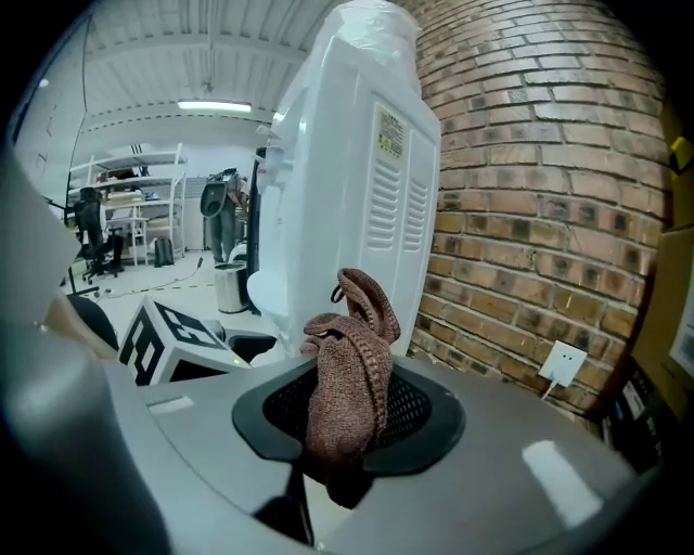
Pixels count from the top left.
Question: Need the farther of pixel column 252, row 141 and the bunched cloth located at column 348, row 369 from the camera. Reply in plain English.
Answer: Pixel column 252, row 141, it's more distant.

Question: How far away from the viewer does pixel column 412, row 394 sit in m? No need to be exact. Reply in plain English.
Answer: Estimated at 0.06 metres.

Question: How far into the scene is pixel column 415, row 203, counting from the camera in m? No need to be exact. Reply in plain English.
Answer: Its depth is about 0.25 metres.

